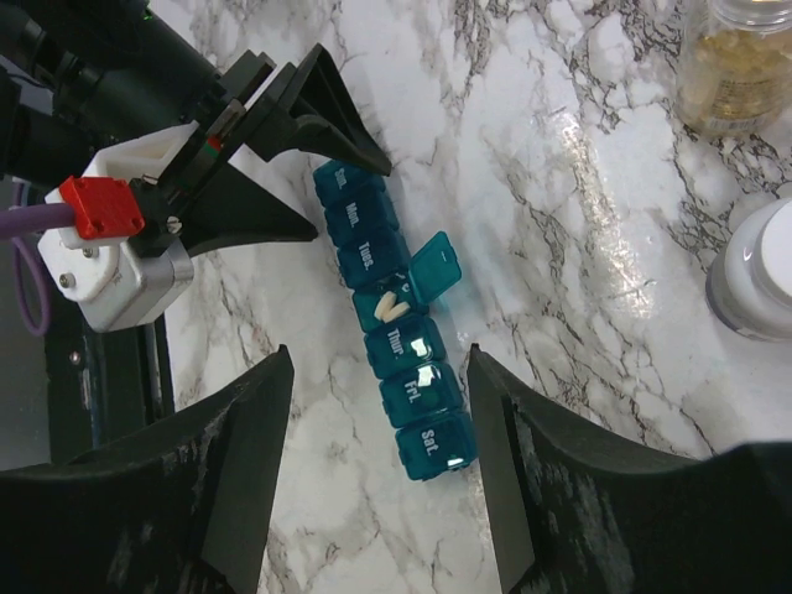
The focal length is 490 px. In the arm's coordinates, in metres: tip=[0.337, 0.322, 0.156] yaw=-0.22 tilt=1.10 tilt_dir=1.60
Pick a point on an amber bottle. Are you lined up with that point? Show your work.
Amber bottle: pixel (743, 62)
Spot straight below the gripper: (493, 372)
Offset right in the picture ≈ 0.118 m
Offset up in the picture ≈ 0.113 m
Picture right, in the arm's axes = (cos(yaw), sin(yaw)) = (cos(-0.22), sin(-0.22)) = (0.976, -0.218)
Picture up, in the arm's axes = (-sin(yaw), cos(yaw)) = (0.218, 0.976)
Move = offset right * picture right + offset up * picture up = 0.118 * (0.976, -0.218) + 0.113 * (0.218, 0.976) = (0.140, 0.085) m
New position = tip + move = (0.337, 0.322) + (0.140, 0.085) = (0.477, 0.407) m
Distance to move = sqrt(0.140^2 + 0.085^2) = 0.164 m
Lined up (within 0.02 m)? 0.164 >= 0.02, so no
